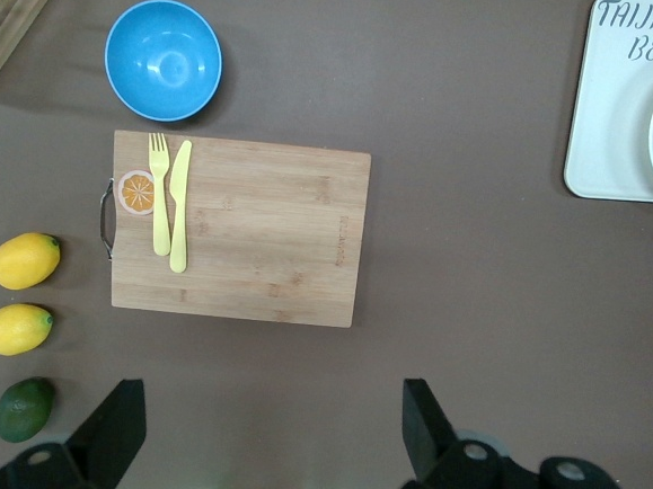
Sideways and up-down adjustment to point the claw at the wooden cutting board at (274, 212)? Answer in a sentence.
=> The sideways and vertical offset from the gripper's axis to the wooden cutting board at (274, 212) is 2.7 centimetres left and 4.1 centimetres up.
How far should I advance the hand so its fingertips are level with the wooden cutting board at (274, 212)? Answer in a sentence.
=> The along-axis distance from the fingertips to the wooden cutting board at (274, 212) works out to 41.2 centimetres.
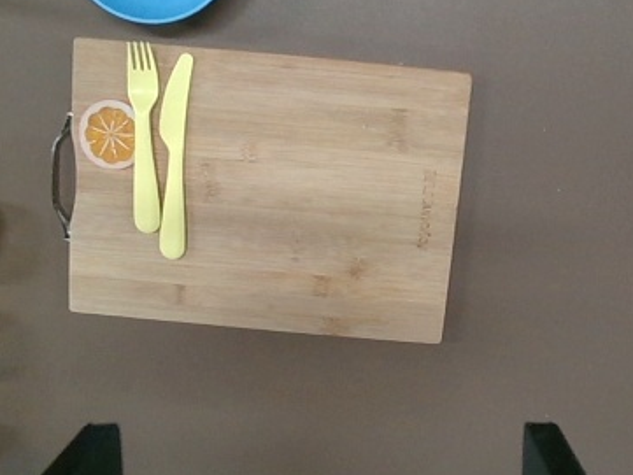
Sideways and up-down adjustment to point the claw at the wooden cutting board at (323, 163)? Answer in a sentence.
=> The sideways and vertical offset from the gripper's axis to the wooden cutting board at (323, 163) is 2.7 centimetres left and 4.1 centimetres up.
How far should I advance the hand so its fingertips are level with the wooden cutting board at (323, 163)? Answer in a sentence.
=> The along-axis distance from the fingertips to the wooden cutting board at (323, 163) works out to 41.3 centimetres.
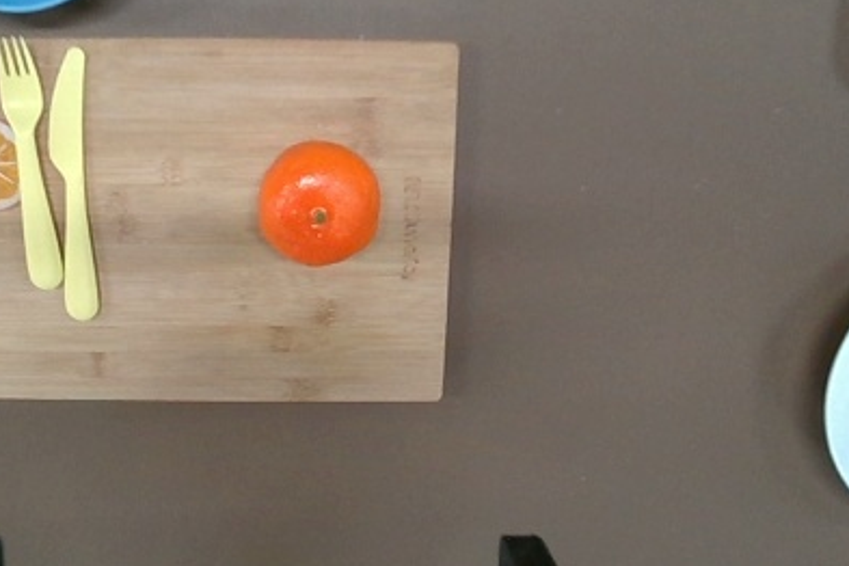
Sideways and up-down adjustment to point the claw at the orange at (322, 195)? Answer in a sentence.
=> The sideways and vertical offset from the gripper's axis to the orange at (322, 195) is 1.9 centimetres right and 5.9 centimetres up.
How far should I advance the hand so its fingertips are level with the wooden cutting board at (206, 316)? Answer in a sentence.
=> The along-axis distance from the fingertips to the wooden cutting board at (206, 316) works out to 38.9 centimetres.
